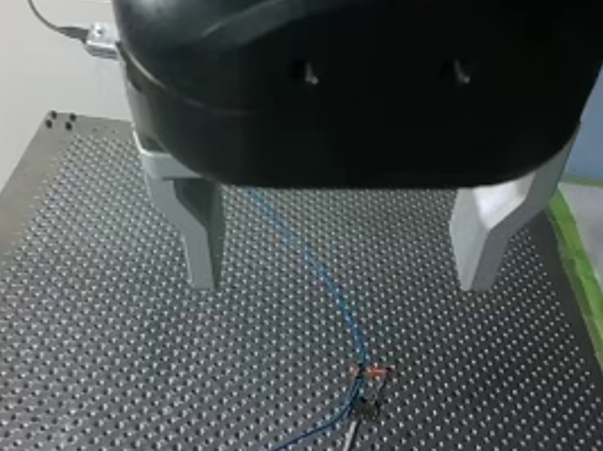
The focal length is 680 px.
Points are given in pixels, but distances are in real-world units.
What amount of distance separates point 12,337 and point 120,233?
8.42 inches

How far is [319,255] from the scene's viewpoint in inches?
36.78

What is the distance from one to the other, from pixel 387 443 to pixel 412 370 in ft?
0.354

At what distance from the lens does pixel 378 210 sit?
1.038m

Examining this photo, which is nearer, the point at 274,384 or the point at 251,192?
the point at 274,384

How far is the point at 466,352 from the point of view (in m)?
0.828

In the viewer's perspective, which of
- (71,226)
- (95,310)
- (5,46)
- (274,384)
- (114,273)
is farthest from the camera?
(5,46)

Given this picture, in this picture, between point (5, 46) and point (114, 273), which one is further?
point (5, 46)

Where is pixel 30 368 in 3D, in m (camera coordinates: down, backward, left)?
(0.151, -0.718, 0.286)

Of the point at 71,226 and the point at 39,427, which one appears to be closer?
the point at 39,427

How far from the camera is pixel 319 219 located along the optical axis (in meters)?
1.000

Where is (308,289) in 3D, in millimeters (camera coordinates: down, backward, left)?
(83, -876, -9)

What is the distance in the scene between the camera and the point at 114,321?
0.787m

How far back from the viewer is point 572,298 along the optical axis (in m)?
0.937

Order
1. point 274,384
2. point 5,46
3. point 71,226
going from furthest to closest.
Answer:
point 5,46
point 71,226
point 274,384

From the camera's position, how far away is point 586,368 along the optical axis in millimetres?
835

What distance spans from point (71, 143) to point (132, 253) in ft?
0.932

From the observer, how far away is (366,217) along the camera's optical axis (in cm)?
102.0

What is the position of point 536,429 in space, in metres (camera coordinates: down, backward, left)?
(0.223, -0.750, -0.256)

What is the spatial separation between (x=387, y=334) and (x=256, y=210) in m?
0.282

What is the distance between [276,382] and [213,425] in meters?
0.090

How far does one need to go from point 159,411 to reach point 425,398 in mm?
292

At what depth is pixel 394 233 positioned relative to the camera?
999mm
